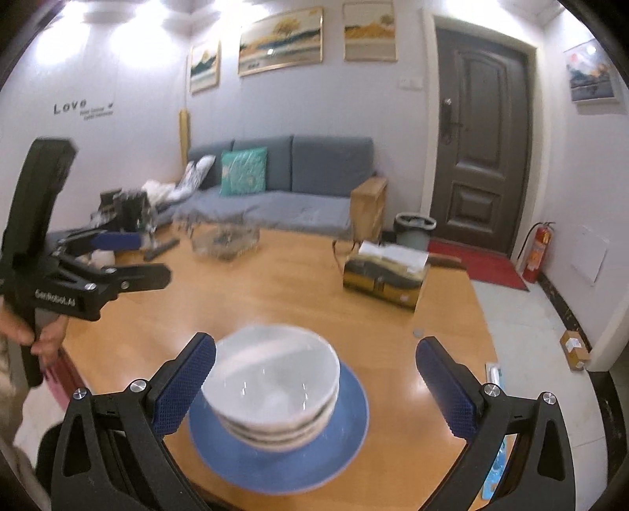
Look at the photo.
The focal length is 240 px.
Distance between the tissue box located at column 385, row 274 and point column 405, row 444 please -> 288 mm.
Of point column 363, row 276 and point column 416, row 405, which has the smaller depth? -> Point column 416, row 405.
